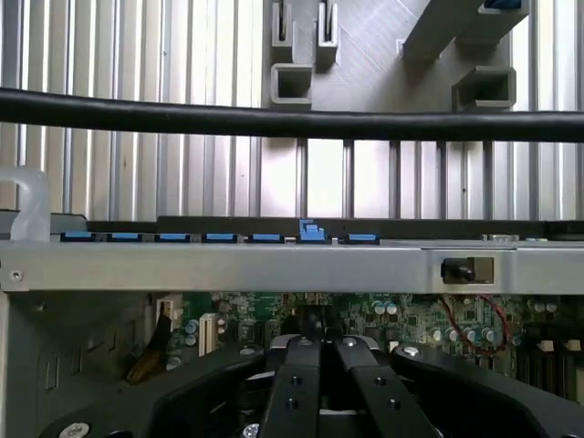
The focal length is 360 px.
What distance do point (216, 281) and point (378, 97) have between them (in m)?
0.235

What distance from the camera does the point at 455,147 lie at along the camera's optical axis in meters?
0.306

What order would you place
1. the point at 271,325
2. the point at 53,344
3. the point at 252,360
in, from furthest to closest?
the point at 271,325
the point at 53,344
the point at 252,360

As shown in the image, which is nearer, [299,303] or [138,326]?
[138,326]

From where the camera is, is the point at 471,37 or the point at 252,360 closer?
the point at 252,360

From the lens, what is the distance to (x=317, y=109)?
30.0cm

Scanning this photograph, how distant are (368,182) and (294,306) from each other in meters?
0.120

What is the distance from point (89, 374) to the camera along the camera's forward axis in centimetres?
19.2

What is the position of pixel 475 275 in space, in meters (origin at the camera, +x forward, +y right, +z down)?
(0.132, 0.068, 0.019)

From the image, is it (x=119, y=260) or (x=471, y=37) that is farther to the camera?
(x=471, y=37)

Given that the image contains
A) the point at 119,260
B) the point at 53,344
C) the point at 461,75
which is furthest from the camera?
the point at 461,75

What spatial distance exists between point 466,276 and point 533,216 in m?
0.225

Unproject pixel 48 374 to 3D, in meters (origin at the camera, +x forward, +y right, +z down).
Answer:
(0.159, -0.108, 0.068)

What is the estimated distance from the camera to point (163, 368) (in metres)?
0.276

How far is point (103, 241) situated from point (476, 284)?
14.9 cm

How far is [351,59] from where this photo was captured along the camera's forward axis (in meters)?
0.301

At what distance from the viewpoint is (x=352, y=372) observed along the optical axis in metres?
0.093

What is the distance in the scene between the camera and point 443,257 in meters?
0.132

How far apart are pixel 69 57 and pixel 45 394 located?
0.271 metres

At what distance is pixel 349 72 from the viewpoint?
0.301 meters

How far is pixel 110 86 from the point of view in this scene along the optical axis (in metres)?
0.299

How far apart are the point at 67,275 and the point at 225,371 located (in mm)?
75

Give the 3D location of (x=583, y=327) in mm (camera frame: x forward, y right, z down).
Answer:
(273, 225, 80)
